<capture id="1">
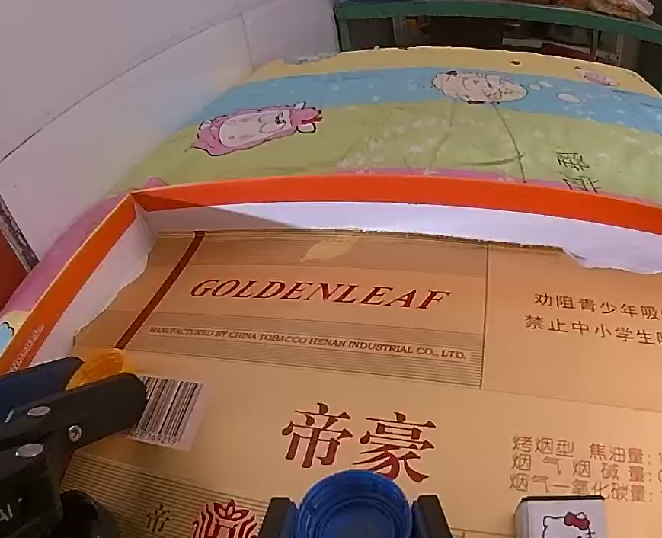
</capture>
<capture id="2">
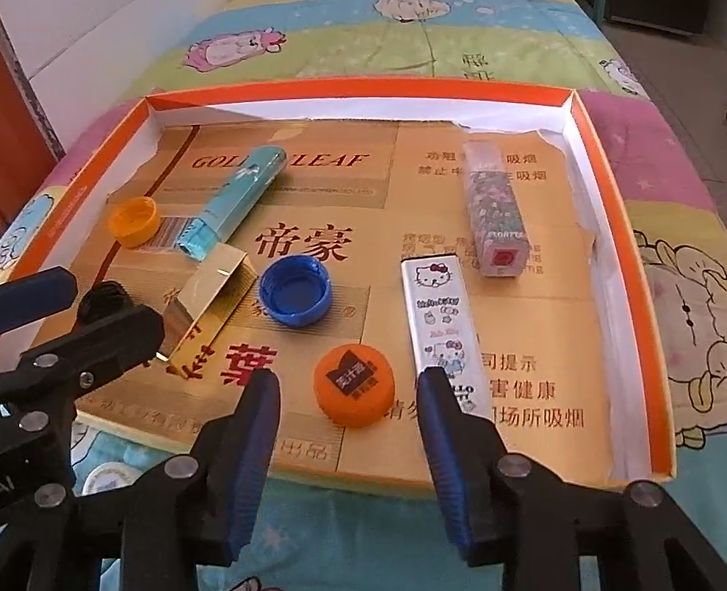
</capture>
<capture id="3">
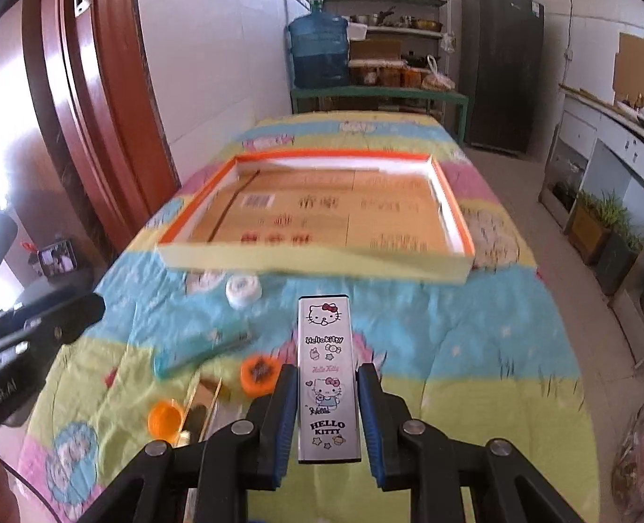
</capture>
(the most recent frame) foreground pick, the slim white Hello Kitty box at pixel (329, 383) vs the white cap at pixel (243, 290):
slim white Hello Kitty box
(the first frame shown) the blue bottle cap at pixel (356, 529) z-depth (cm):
10.7
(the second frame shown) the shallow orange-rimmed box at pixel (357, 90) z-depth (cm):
26.4
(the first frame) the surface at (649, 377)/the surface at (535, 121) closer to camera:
surface at (649, 377)
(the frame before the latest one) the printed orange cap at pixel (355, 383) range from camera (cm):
16.1
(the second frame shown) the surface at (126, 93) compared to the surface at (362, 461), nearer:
surface at (362, 461)
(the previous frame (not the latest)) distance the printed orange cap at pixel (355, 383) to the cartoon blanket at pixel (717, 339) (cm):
17.0
